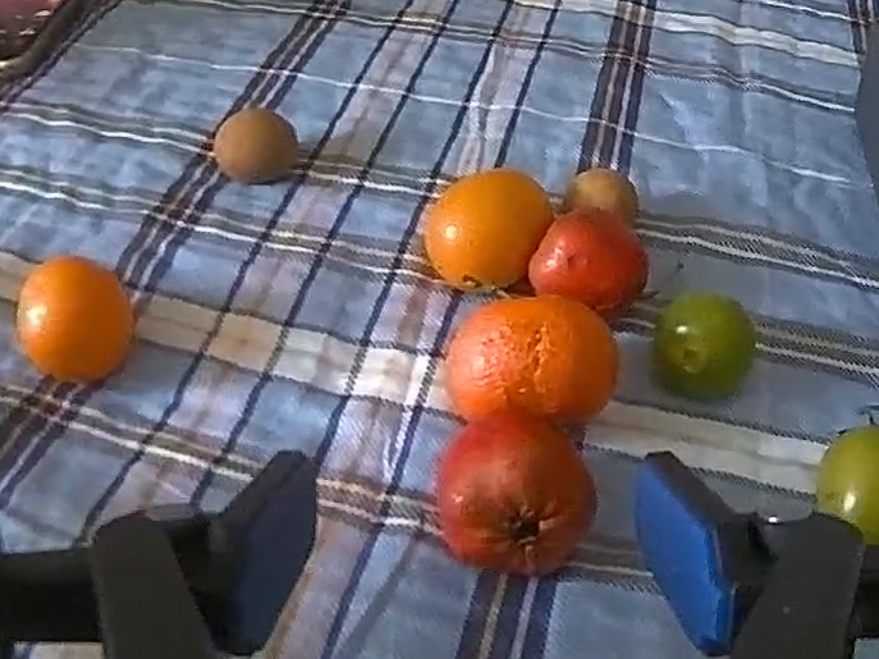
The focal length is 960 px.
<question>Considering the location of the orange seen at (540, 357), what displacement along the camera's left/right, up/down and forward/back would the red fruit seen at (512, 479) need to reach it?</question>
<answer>0.7 cm to the right, 2.1 cm up and 2.5 cm forward.</answer>
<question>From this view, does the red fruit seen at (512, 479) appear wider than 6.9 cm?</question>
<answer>No.</answer>
